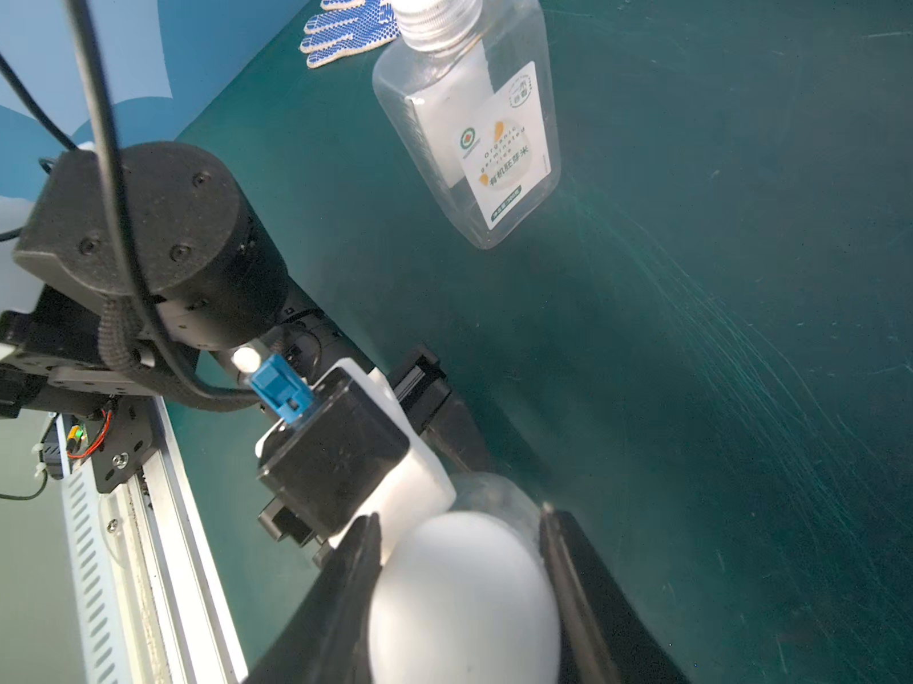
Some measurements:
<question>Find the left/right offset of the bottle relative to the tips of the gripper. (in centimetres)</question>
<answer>0.4 centimeters to the right</answer>
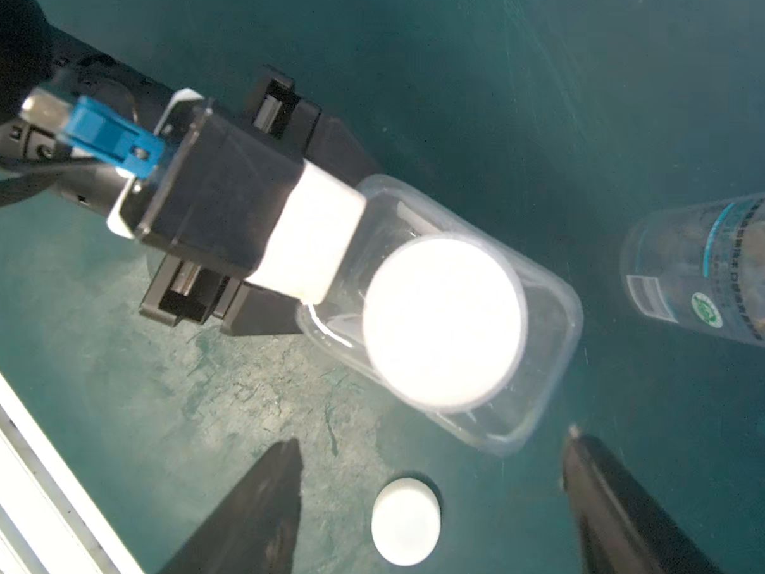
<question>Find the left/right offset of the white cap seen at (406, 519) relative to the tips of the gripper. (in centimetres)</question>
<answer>1.2 centimeters to the left</answer>
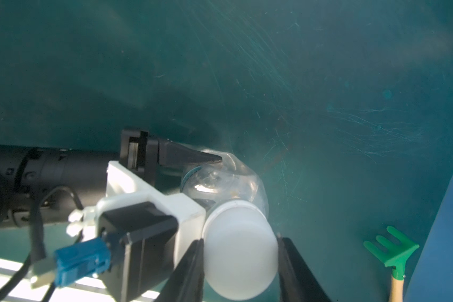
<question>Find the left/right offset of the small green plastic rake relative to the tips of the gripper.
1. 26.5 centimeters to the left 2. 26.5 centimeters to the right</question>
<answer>2.</answer>
